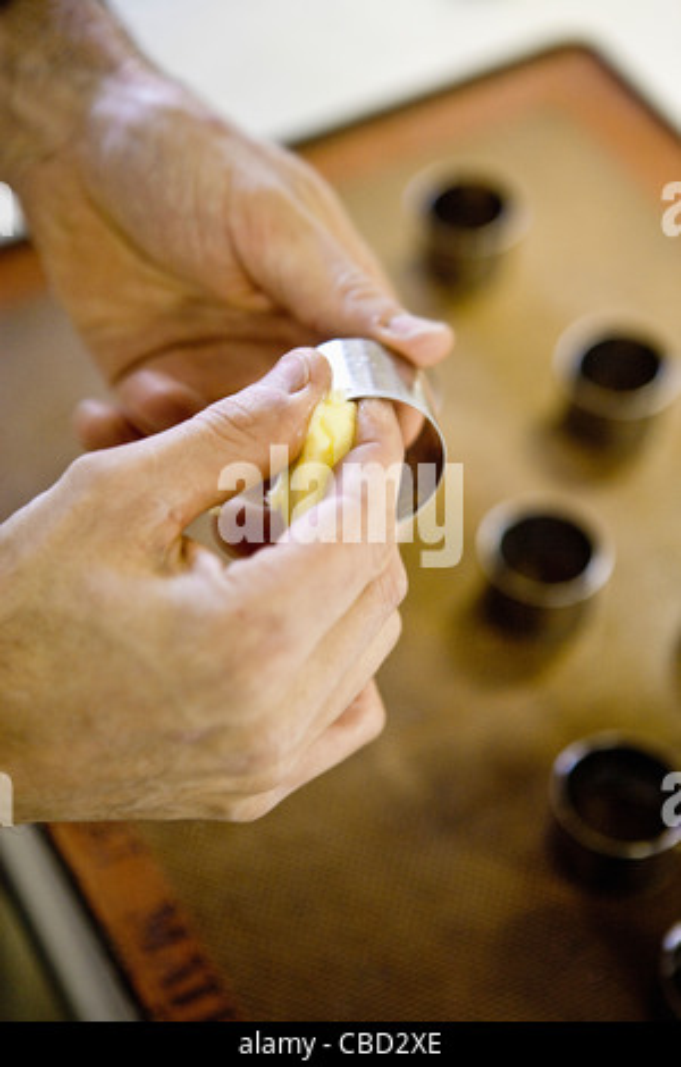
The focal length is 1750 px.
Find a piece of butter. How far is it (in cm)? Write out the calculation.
Pixel: (316, 457)
Edges: (284, 521), (348, 400)
Span in the image = √((348 − 284)² + (521 − 400)²) = 137 px
Physical span ≈ 3.9 cm
Distance = focal length × physical span ÷ span in the image = 1750 × 3.9 ÷ 137 = 49.8 cm
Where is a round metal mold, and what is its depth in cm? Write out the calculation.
Pixel: (400, 389)
Edges: (355, 339), (434, 493)
Span in the image = √((434 − 355)² + (493 − 339)²) = 173 px
Physical span ≈ 5.3 cm
Distance = focal length × physical span ÷ span in the image = 1750 × 5.3 ÷ 173 = 53.6 cm
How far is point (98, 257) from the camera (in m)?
0.67
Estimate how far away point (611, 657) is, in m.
0.64
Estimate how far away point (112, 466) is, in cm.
47.3
